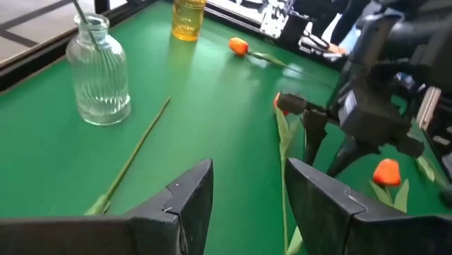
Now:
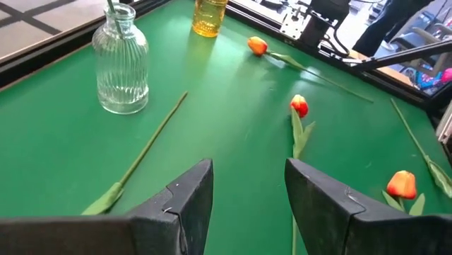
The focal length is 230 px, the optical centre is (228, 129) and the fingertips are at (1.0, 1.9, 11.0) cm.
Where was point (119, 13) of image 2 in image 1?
[91, 23]
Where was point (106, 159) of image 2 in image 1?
[91, 171]
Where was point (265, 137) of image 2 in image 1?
[252, 137]
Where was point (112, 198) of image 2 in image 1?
[99, 211]
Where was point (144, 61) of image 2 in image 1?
[122, 70]
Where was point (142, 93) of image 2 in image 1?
[123, 102]
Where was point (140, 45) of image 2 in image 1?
[117, 55]
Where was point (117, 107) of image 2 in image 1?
[98, 118]
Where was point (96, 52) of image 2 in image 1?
[71, 65]
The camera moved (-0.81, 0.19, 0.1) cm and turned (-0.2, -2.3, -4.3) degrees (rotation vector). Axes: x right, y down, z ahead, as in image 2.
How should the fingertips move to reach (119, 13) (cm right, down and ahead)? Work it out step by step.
In image 1: (91, 23)
Lens distortion: small
Without the rotation = (91, 23) rotated by (0.2, 2.3, 4.3) degrees = (111, 15)
Disparity in x = 111 - 119 = -8 px, too small to triangulate
Estimated depth ≈ 23.2 cm
Right of the camera ≈ -11.2 cm
Down from the camera ≈ -11.9 cm
From the fingertips = (right, down, depth) - fingertips = (-11.2, -11.9, 23.2) - (1.0, 1.9, 11.0) = (-12.2, -13.8, 12.2) cm
Between the fingers? no
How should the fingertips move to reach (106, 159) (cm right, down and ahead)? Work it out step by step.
In image 1: (91, 171)
Lens distortion: small
Without the rotation = (91, 171) rotated by (0.2, 2.3, 4.3) degrees = (101, 159)
Disparity in x = 101 - 106 = -5 px, too small to triangulate
Estimated depth ≈ 26.4 cm
Right of the camera = (x - centre x) · depth / focal length = (106 - 228) · 26.4 / 230 = -14.0 cm
Down from the camera = (y - centre y) · depth / focal length = (159 - 129) · 26.4 / 230 = 3.4 cm
From the fingertips = (right, down, depth) - fingertips = (-14.0, 3.4, 26.4) - (1.0, 1.9, 11.0) = (-15.0, 1.5, 15.4) cm
Between the fingers? no
